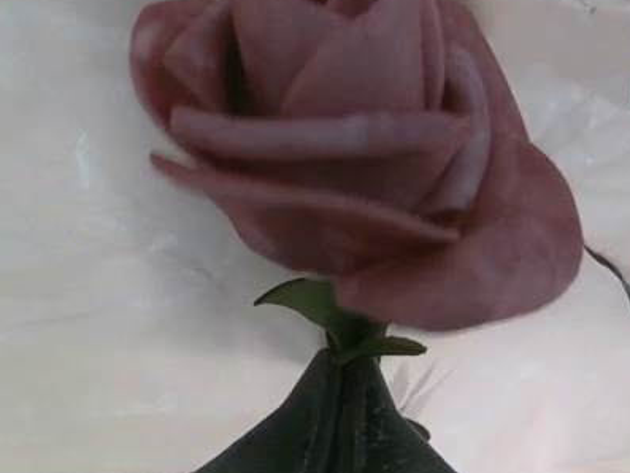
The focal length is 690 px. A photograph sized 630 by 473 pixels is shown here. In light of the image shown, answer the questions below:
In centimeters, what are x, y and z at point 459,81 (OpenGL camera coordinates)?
(1.8, 1.9, -8.6)

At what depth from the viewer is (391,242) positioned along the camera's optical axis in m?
0.085

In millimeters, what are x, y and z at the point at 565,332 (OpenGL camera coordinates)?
(54, -21, -142)

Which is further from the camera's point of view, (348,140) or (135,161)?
(135,161)

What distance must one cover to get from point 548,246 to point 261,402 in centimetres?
9.1

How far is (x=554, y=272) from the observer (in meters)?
0.086

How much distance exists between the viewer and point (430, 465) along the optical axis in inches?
3.18

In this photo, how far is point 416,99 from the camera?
82mm

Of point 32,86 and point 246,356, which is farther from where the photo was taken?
point 246,356

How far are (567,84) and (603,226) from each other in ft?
0.111

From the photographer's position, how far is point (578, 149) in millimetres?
114

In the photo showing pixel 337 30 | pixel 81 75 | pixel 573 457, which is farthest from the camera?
pixel 573 457

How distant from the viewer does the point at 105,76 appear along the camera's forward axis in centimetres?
10.2

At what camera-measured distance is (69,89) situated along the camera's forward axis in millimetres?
103

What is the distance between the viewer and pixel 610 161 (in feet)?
0.380

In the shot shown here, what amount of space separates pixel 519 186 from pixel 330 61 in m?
0.029

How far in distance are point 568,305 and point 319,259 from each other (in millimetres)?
72

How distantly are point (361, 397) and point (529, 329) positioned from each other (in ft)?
0.166

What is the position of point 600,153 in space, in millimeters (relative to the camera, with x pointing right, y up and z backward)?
(49, 14, -115)

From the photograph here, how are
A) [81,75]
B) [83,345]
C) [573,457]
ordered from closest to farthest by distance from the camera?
[81,75] < [83,345] < [573,457]

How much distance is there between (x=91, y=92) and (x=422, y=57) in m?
0.050

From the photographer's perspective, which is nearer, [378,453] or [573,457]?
[378,453]

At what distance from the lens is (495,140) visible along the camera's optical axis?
8.9 cm
